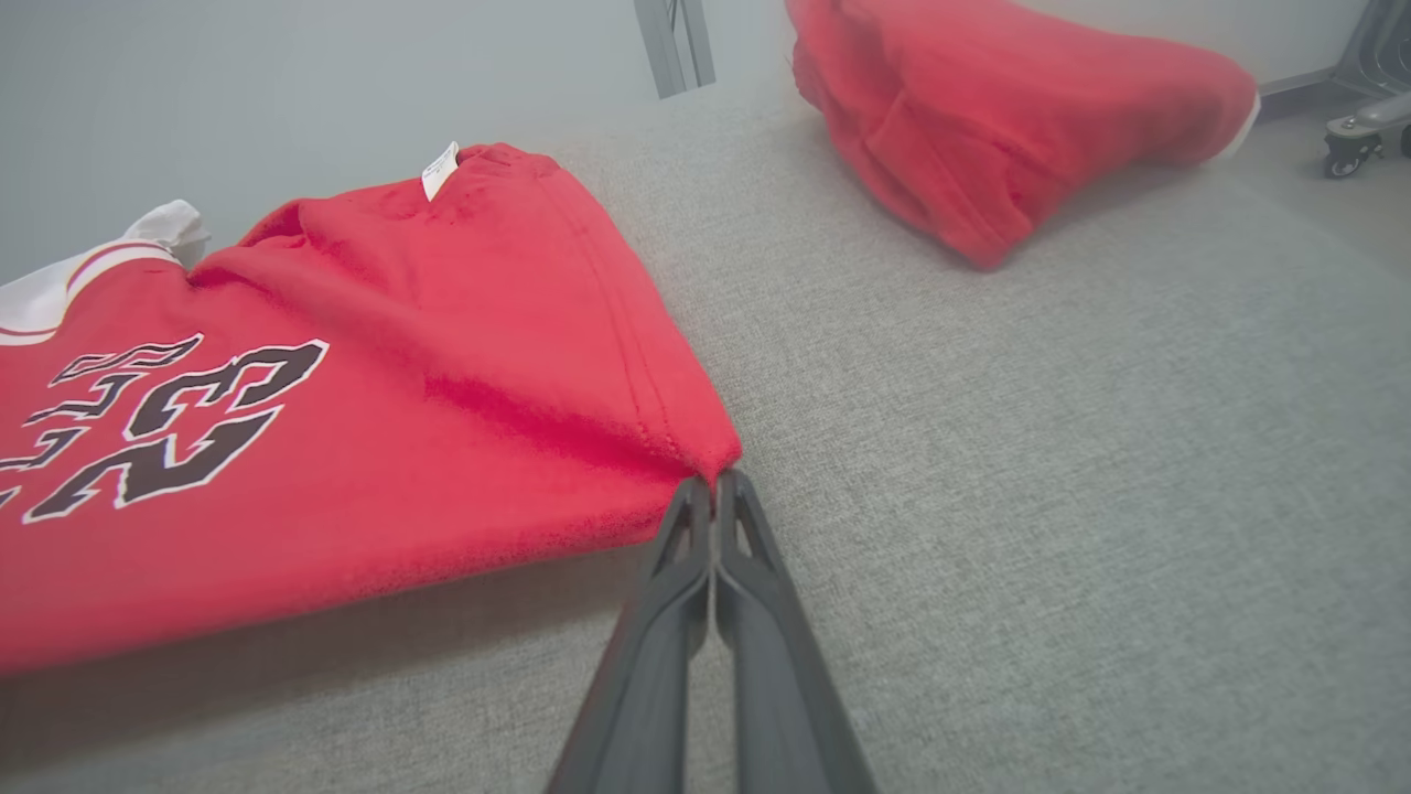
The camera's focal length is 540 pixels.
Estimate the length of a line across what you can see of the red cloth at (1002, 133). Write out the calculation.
Physical size ≈ 14.0 cm
Endpoints: (830, 133), (1239, 133)
Size in the image = 1239 - 830 = 409 px
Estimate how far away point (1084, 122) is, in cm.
15.5
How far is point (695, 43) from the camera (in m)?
0.58
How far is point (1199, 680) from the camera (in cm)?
10.2
